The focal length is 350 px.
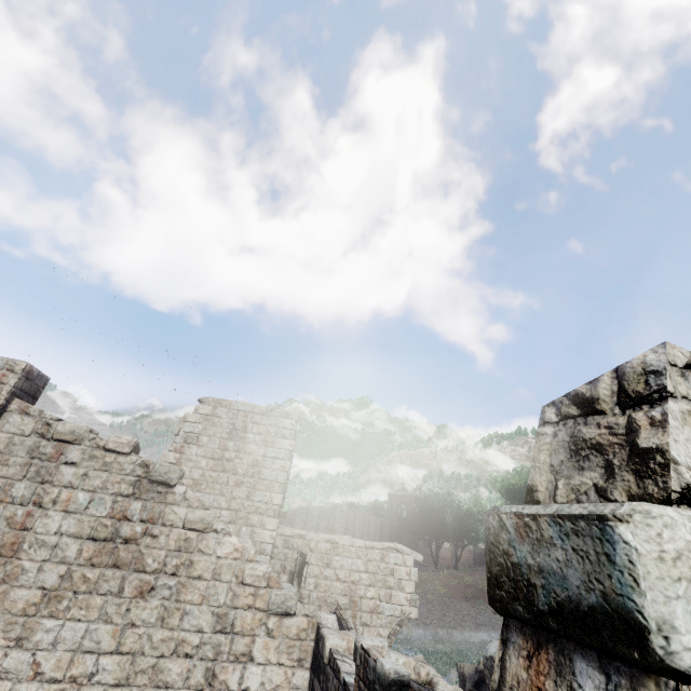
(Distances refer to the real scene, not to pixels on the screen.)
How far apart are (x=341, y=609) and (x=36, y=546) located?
10233 mm

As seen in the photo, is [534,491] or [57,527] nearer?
[534,491]

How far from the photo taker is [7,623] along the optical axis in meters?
6.86

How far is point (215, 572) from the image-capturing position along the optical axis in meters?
8.23

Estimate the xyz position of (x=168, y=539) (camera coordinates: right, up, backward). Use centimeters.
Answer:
(-420, -461, -822)

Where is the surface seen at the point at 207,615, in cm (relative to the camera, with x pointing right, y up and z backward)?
(-313, -615, -785)

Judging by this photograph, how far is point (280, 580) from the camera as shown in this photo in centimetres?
1318

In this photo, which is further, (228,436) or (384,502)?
(384,502)

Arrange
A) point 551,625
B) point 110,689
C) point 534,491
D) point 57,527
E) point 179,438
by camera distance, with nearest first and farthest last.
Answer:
point 551,625 < point 534,491 < point 110,689 < point 57,527 < point 179,438

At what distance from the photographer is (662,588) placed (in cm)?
112

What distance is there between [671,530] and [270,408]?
14437 mm

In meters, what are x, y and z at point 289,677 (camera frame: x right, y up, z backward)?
(-1.26, -7.55, -7.86)

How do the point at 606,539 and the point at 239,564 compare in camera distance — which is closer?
the point at 606,539

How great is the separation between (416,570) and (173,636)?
31.6ft

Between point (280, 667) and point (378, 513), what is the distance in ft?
246

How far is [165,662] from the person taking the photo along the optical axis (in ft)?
24.0

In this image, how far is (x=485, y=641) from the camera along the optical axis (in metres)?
29.4

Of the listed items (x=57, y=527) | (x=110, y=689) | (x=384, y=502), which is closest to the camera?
(x=110, y=689)

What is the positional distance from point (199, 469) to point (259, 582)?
248 inches

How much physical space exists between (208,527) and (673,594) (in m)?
9.39

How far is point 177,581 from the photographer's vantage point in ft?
26.0

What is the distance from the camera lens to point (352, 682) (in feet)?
20.1

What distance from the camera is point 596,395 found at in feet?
6.45
